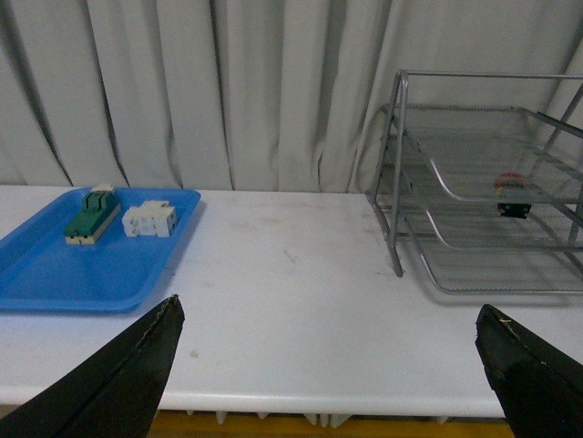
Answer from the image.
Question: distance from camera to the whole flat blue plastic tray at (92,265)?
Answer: approximately 54.2 cm

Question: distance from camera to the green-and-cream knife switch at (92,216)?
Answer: approximately 61.0 cm

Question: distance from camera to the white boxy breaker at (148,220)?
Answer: approximately 59.6 cm

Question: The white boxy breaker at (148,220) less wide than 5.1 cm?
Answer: no

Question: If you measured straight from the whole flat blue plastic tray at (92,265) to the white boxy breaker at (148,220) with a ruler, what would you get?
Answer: approximately 10.7 cm

